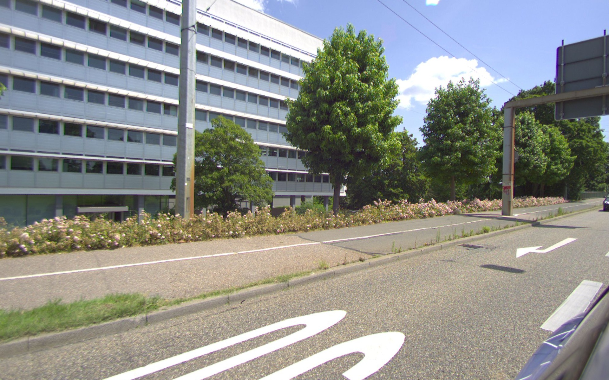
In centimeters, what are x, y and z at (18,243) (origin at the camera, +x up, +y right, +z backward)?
(-106, -543, -607)

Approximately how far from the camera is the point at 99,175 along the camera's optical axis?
3192 cm

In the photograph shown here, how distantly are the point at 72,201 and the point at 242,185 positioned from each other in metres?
20.6

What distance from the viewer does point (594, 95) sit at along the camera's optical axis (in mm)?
14531

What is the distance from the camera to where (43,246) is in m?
6.22

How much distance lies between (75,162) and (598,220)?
4422 centimetres

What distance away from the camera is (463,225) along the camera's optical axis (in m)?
11.6

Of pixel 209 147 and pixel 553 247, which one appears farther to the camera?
pixel 209 147

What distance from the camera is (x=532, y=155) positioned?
25162 mm

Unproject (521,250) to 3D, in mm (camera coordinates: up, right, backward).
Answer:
(-1522, 5480, -7807)

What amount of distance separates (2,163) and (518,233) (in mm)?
37526

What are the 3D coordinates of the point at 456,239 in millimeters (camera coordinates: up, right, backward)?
(-1423, 4315, -8720)

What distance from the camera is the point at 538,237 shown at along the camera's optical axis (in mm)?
9890

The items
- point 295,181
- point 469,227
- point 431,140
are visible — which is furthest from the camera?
point 295,181

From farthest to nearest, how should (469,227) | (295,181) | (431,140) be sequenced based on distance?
1. (295,181)
2. (431,140)
3. (469,227)

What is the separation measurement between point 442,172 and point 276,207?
43.2m

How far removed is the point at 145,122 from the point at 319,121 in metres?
29.6

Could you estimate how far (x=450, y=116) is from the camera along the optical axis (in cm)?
1873

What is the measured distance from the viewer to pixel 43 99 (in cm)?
2906

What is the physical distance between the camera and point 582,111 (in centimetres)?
1485

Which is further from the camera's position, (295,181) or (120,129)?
(295,181)

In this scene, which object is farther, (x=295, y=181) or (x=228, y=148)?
(x=295, y=181)

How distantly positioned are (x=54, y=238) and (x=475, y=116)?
67.5ft
